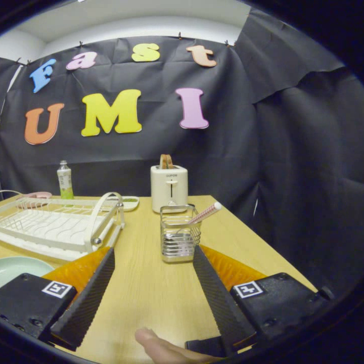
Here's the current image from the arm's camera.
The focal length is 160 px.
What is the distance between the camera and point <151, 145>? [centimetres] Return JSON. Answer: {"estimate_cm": 82.6}
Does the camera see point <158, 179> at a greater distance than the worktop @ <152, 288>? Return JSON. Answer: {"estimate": true}
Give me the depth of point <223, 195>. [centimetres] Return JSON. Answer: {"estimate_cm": 92.5}
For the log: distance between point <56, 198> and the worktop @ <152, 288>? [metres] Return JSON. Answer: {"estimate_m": 0.767}
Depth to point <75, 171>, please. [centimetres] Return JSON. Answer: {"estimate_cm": 75.3}
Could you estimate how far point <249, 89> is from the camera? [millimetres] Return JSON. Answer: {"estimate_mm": 831}
